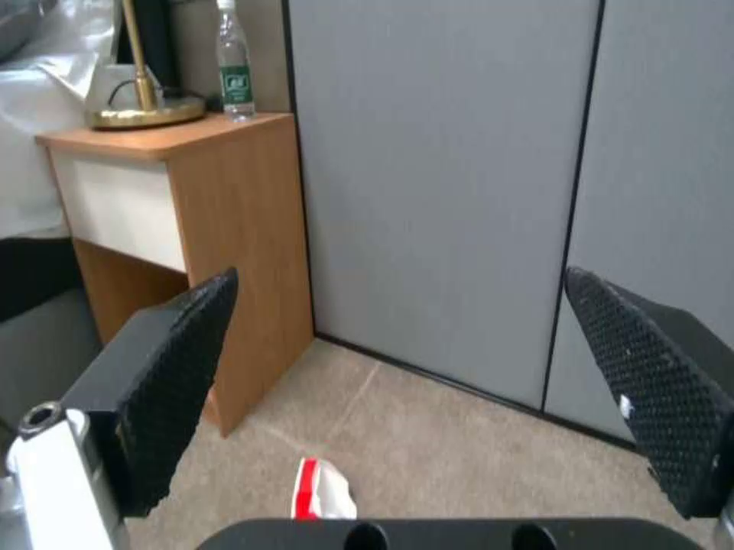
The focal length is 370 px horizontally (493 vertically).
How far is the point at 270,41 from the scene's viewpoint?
761mm

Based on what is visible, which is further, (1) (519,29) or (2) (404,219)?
(2) (404,219)

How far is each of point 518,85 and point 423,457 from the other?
504 mm

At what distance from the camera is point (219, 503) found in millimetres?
646

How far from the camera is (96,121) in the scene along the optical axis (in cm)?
71.4

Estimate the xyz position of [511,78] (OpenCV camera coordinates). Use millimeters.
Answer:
(213, -220, 550)

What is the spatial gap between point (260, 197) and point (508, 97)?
17.95 inches

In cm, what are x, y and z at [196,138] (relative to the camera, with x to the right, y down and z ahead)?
(-27.2, -16.3, 58.8)

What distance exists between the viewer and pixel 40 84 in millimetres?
718

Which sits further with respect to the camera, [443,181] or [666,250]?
[443,181]

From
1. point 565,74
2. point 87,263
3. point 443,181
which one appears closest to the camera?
point 565,74

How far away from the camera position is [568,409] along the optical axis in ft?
2.228

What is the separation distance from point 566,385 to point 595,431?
0.090m

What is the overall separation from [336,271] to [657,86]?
0.604 metres

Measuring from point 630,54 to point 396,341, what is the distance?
0.550 meters

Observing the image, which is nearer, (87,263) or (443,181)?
(443,181)

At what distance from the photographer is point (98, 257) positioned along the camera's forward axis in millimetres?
839

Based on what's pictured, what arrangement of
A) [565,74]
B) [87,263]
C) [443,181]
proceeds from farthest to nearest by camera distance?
[87,263] → [443,181] → [565,74]

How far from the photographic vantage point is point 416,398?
0.812 meters

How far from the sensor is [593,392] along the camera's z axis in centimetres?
64.1

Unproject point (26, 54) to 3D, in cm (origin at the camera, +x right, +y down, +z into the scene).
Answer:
(-67.2, -32.6, 72.5)

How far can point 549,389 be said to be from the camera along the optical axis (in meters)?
0.683

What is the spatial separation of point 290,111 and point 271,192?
149mm
